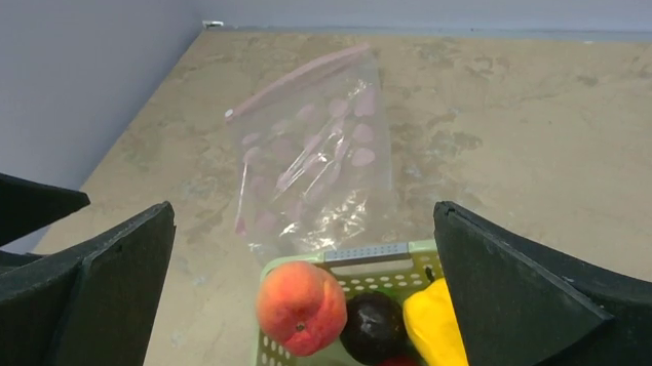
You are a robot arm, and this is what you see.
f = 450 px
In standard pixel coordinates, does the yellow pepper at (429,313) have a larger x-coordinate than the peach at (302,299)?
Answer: Yes
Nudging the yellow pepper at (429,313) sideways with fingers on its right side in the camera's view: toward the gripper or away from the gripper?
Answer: Toward the gripper
